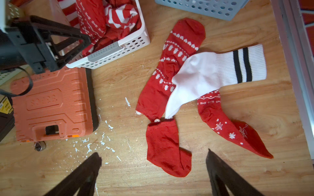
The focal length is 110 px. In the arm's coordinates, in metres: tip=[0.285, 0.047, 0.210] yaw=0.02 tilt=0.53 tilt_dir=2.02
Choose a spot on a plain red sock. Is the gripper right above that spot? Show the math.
Plain red sock: pixel (163, 147)
Where the gripper would land: (172, 118)
Gap right in the picture ≈ -0.021 m
Gap up in the picture ≈ -0.073 m
Picture right, in the arm's axes = (cos(yaw), sin(yaw)) = (cos(0.02), sin(0.02)) = (1.000, 0.020)
Picture up, in the arm's axes = (-sin(yaw), cos(yaw)) = (-0.020, 1.000)
Move = gap right × picture right + gap up × picture up = -0.021 × (1.000, 0.020) + (-0.073) × (-0.020, 1.000) = (-0.020, -0.073) m
Target = tip + move = (0.285, 0.047) + (-0.020, -0.073) = (0.265, -0.026) m
Length of the move = √((-0.020)² + (-0.073)²) = 0.076 m
Lined up (within 0.02 m)? 0.076 ≥ 0.02, so no
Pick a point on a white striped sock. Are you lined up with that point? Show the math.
White striped sock: pixel (212, 71)
Where the gripper would land: (172, 118)
Gap right in the picture ≈ 0.091 m
Gap up in the picture ≈ 0.104 m
Picture right, in the arm's axes = (cos(yaw), sin(yaw)) = (cos(0.02), sin(0.02)) = (1.000, 0.020)
Picture up, in the arm's axes = (-sin(yaw), cos(yaw)) = (-0.020, 1.000)
Move = gap right × picture right + gap up × picture up = 0.091 × (1.000, 0.020) + 0.104 × (-0.020, 1.000) = (0.089, 0.106) m
Target = tip + move = (0.285, 0.047) + (0.089, 0.106) = (0.374, 0.153) m
Length of the move = √(0.089² + 0.106²) = 0.138 m
Lined up (within 0.02 m)? 0.138 ≥ 0.02, so no
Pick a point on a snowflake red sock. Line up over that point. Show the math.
Snowflake red sock: pixel (226, 126)
Where the gripper would land: (172, 118)
Gap right in the picture ≈ 0.109 m
Gap up in the picture ≈ -0.002 m
Picture right, in the arm's axes = (cos(yaw), sin(yaw)) = (cos(0.02), sin(0.02)) = (1.000, 0.020)
Picture up, in the arm's axes = (-sin(yaw), cos(yaw)) = (-0.020, 1.000)
Move = gap right × picture right + gap up × picture up = 0.109 × (1.000, 0.020) + (-0.002) × (-0.020, 1.000) = (0.109, 0.000) m
Target = tip + move = (0.285, 0.047) + (0.109, 0.000) = (0.394, 0.047) m
Length of the move = √(0.109² + 0.000²) = 0.109 m
Lined up already (within 0.02 m)? 0.109 ≥ 0.02, so no
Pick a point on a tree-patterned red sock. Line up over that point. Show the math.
Tree-patterned red sock: pixel (169, 64)
Where the gripper would land: (172, 118)
Gap right in the picture ≈ -0.005 m
Gap up in the picture ≈ 0.122 m
Picture right, in the arm's axes = (cos(yaw), sin(yaw)) = (cos(0.02), sin(0.02)) = (1.000, 0.020)
Picture up, in the arm's axes = (-sin(yaw), cos(yaw)) = (-0.020, 1.000)
Move = gap right × picture right + gap up × picture up = -0.005 × (1.000, 0.020) + 0.122 × (-0.020, 1.000) = (-0.007, 0.122) m
Target = tip + move = (0.285, 0.047) + (-0.007, 0.122) = (0.278, 0.169) m
Length of the move = √((-0.007)² + 0.122²) = 0.122 m
Lined up already (within 0.02 m)? 0.122 ≥ 0.02, so no
